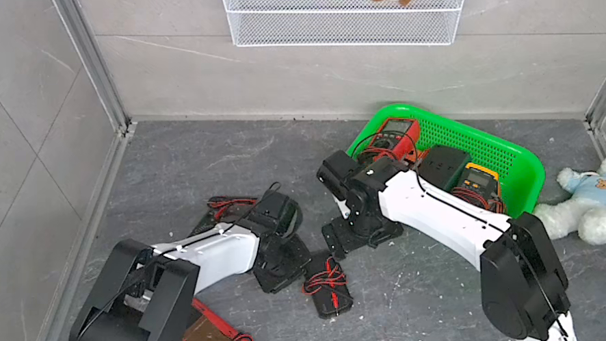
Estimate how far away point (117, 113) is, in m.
1.222
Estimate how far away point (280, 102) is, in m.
1.231
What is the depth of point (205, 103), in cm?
123.2
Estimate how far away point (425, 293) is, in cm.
94.2
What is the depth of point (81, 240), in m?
1.076
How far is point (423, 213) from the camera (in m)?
0.648
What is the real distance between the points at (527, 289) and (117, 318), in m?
0.446
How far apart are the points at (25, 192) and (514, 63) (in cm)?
103.6
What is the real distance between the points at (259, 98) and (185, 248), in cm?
70.4
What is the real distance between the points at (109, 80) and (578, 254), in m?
1.090
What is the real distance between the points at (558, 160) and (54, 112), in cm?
109.1
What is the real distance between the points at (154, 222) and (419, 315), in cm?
57.1
